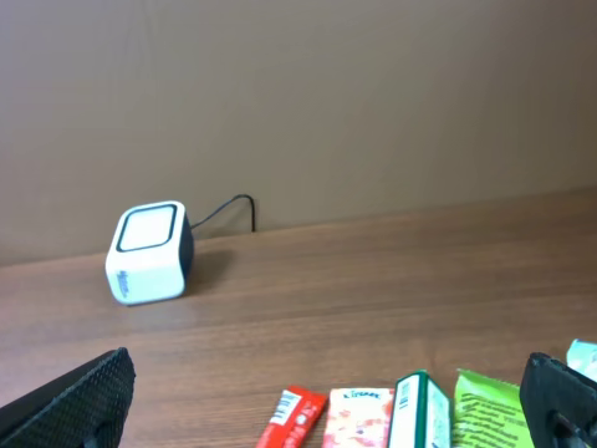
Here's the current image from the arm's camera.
Input: Compute the x-y correction (tool frame, no approach) needed to point the gripper at the green box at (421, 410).
Output: You'd go 0.057 meters right and 0.136 meters down.
Input: what depth is the green box at
Output: Looks like 0.247 meters.
